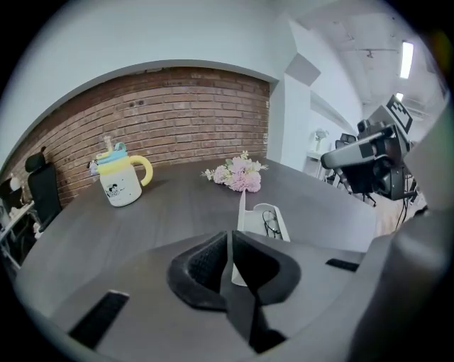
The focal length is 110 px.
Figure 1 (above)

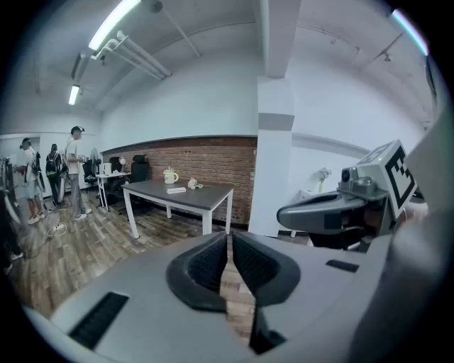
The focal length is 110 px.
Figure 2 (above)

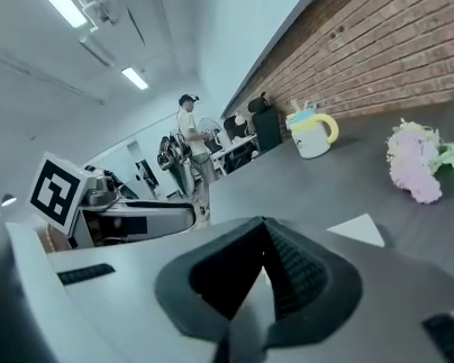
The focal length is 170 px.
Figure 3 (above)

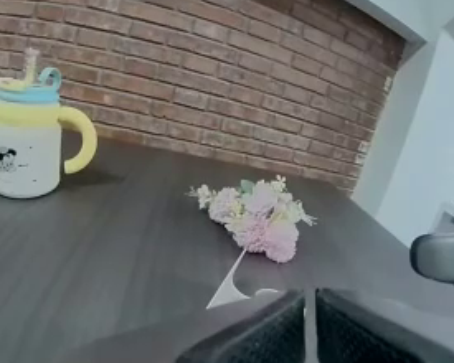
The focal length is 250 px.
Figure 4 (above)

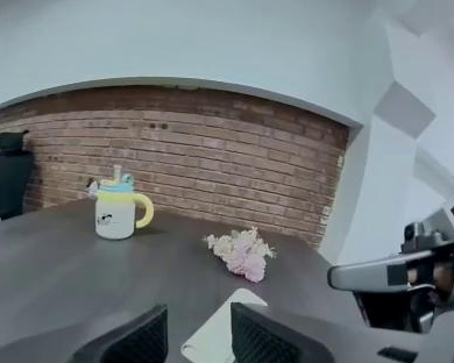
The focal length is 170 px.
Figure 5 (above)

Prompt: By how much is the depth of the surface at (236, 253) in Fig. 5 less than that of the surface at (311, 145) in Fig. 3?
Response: 116 mm

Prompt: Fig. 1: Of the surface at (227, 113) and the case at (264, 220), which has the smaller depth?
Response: the case at (264, 220)

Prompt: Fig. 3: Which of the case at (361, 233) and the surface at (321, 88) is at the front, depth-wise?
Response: the case at (361, 233)

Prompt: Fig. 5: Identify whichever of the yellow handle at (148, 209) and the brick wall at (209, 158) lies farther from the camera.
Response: the brick wall

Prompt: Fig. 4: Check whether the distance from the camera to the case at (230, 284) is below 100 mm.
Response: no

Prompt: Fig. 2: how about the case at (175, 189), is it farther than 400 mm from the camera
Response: yes

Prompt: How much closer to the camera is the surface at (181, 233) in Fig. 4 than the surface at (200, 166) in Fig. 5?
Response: 571 mm

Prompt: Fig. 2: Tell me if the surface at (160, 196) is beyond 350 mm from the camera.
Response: yes

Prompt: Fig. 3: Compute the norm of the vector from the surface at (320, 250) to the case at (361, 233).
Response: approx. 177 mm

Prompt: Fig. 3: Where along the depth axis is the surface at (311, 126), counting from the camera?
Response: approx. 488 mm

